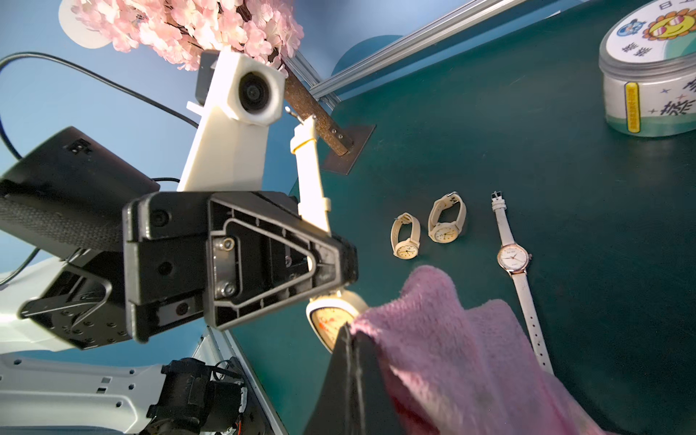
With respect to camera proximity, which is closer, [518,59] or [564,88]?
[564,88]

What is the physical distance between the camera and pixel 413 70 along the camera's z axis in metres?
0.642

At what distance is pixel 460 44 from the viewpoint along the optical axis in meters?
0.530

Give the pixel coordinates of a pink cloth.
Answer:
(451, 339)

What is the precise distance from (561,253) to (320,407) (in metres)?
0.295

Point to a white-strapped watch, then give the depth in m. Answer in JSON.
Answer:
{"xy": [512, 258], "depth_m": 0.273}

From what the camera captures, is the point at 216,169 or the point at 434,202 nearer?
the point at 216,169

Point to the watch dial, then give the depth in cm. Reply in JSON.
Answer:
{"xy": [327, 319], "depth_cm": 10.9}

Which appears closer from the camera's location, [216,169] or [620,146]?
[216,169]

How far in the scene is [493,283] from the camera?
0.917ft

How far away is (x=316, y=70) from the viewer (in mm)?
801

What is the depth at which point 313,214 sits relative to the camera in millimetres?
115

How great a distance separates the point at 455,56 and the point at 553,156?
1.193 feet

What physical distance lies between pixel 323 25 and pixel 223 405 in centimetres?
80.4

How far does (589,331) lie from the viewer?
213 mm

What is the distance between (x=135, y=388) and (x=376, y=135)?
23.92 inches

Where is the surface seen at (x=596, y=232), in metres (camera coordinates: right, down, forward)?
(0.248, 0.026, 0.243)

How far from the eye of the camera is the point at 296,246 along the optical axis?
0.112 m

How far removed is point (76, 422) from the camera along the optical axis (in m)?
0.295

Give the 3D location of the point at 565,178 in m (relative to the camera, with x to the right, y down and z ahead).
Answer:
(0.256, -0.029, 0.286)
